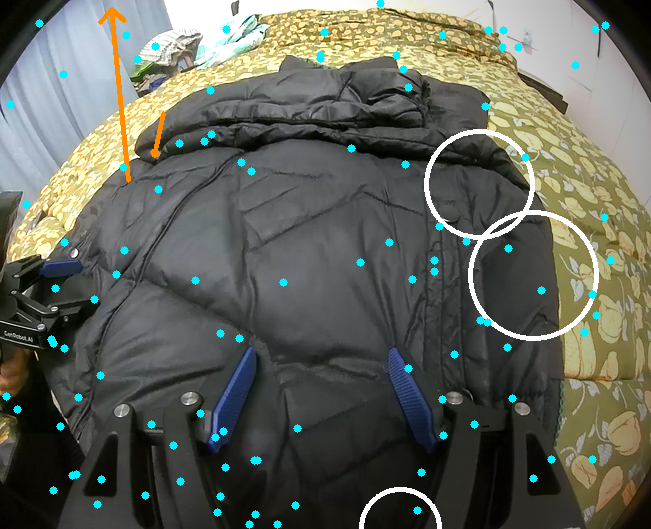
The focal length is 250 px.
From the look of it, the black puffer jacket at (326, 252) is 5.1 inches from the camera.
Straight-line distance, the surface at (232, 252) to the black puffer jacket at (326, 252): 2.0 inches.
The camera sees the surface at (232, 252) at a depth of 5.2 inches.
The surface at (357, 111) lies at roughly 7.4 inches from the camera.
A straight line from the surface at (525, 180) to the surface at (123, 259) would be 13.1 inches long.
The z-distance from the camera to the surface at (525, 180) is 5.8 inches.
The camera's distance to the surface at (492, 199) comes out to 5.5 inches.
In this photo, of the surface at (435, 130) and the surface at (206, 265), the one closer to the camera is the surface at (206, 265).
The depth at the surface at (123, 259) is 5.9 inches.
